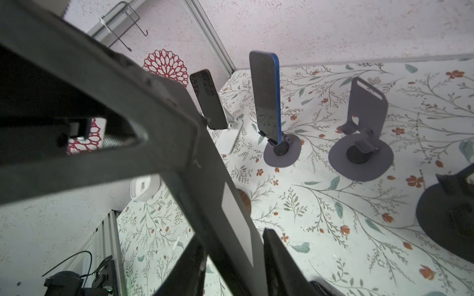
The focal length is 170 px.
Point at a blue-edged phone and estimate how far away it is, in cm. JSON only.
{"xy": [264, 61], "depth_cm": 23.9}
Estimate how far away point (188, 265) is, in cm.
6.9
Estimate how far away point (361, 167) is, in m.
0.268
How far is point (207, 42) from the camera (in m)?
0.692
